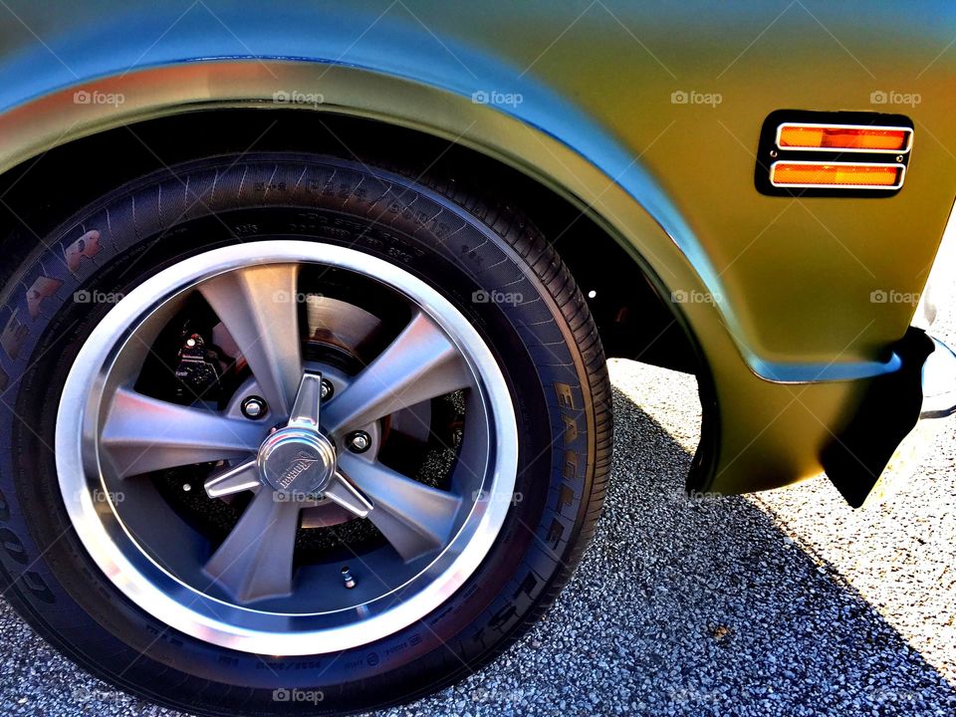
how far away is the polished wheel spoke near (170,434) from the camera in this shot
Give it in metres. 0.93 metres
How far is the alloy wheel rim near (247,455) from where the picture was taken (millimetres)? 940 millimetres
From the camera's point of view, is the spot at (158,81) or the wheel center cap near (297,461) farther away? the wheel center cap near (297,461)
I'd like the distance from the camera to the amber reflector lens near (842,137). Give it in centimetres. 80 centimetres
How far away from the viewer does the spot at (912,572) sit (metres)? 1.14 metres
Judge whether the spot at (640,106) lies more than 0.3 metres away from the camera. yes
